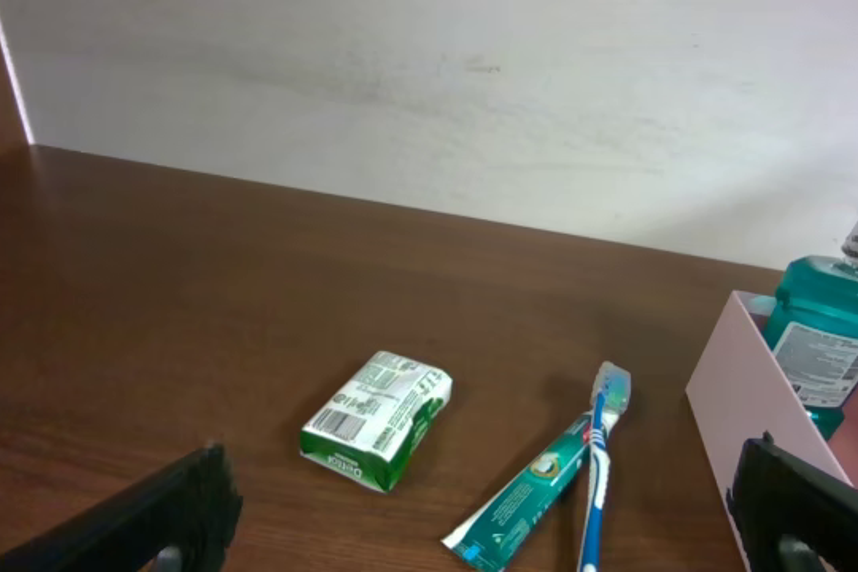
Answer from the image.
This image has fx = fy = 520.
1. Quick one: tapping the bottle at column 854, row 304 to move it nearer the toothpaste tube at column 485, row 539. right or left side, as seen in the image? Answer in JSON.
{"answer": "right"}
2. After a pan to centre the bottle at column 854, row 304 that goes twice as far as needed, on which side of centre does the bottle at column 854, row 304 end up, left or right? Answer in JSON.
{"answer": "left"}
